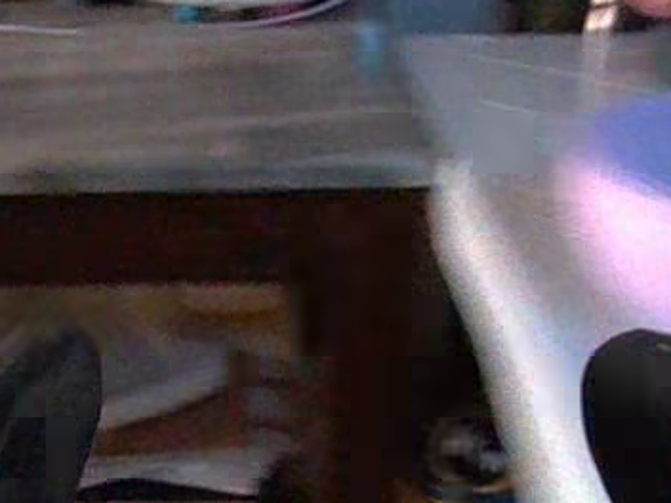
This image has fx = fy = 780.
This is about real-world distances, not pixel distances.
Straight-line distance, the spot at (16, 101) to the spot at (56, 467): 51.9 centimeters.
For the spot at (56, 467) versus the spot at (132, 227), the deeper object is the spot at (132, 227).
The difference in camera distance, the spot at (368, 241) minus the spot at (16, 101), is -8.2 centimeters.
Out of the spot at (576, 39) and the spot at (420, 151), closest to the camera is the spot at (420, 151).
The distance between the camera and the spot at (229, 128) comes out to 48.9 centimeters.
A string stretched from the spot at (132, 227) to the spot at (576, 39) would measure 42.7 centimeters.
